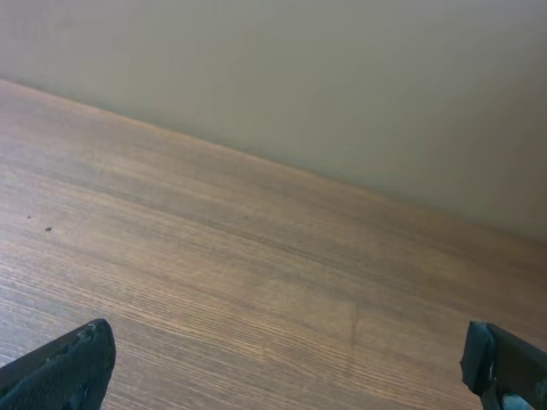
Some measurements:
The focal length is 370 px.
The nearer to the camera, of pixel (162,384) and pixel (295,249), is pixel (162,384).
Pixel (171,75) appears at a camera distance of 60.7 centimeters.
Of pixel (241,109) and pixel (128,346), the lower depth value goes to pixel (128,346).
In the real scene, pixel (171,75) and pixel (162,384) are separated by 48.9 centimeters, point to point.
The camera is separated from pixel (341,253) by 44.5 centimeters.
